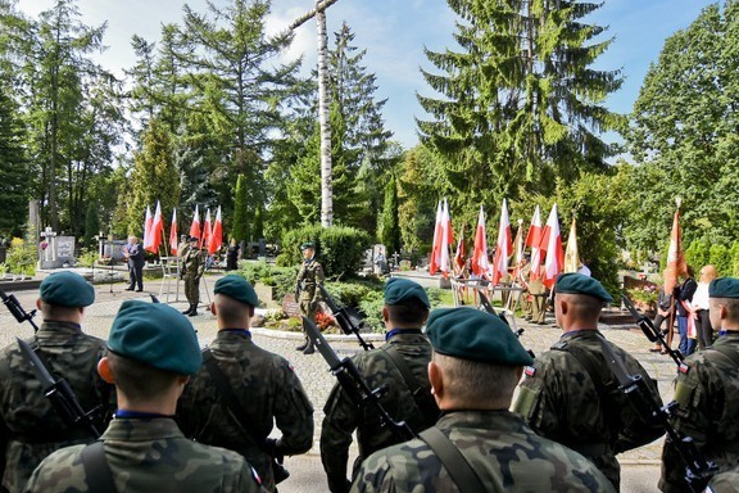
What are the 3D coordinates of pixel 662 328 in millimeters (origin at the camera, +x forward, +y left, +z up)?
(12291, -5946, -1664)

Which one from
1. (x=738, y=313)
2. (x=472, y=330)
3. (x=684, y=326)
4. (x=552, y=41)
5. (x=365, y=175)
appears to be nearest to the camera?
(x=472, y=330)

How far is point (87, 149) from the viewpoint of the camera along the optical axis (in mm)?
47586

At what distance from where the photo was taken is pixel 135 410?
168 cm

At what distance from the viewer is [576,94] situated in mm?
27773

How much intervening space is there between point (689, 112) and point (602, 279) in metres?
13.3

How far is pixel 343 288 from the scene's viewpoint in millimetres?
13861

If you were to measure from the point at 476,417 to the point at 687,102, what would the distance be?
2985cm

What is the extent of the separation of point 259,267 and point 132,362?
15.8 metres

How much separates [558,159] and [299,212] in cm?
1789

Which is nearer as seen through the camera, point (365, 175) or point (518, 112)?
point (518, 112)

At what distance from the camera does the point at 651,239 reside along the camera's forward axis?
27555 mm

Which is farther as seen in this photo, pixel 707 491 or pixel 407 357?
pixel 407 357

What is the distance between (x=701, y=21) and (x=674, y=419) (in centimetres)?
3136

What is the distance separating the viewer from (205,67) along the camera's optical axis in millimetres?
43960

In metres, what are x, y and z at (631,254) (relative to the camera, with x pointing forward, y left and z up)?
(30.82, -13.42, -0.42)

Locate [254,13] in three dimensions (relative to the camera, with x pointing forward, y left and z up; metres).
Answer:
(43.94, 9.08, 18.33)

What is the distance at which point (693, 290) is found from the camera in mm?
10921

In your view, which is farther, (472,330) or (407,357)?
(407,357)

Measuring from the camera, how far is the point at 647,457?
243 inches

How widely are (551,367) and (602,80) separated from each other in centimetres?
2751

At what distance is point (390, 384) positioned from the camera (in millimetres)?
3366

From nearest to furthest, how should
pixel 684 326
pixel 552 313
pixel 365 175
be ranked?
pixel 684 326
pixel 552 313
pixel 365 175
